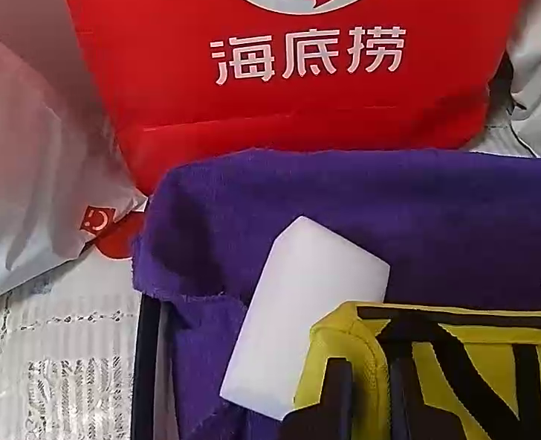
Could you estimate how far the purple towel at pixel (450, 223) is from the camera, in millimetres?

247 millimetres

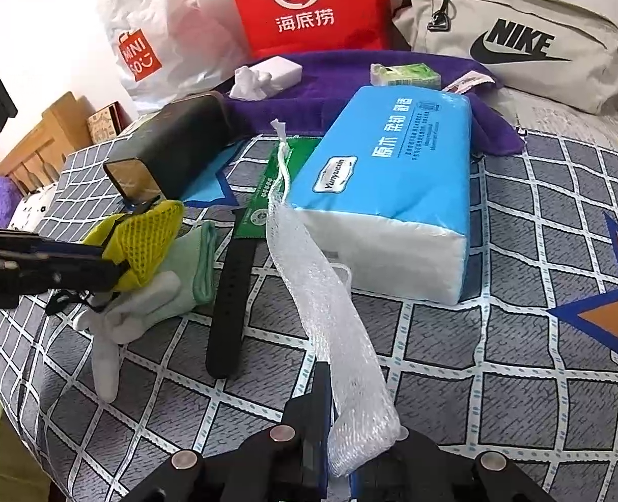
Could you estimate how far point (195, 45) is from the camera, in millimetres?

419 millimetres

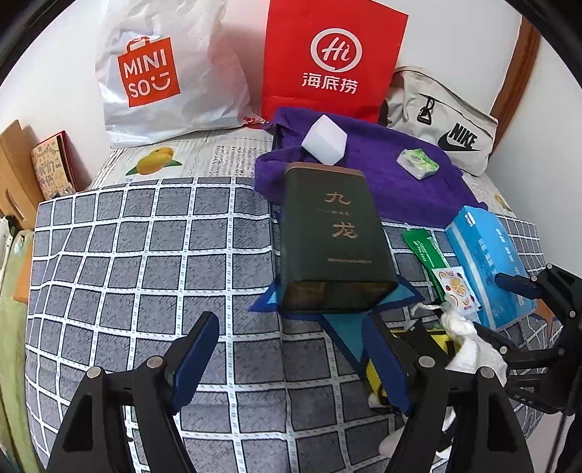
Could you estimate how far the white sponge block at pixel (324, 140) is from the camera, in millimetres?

275 millimetres

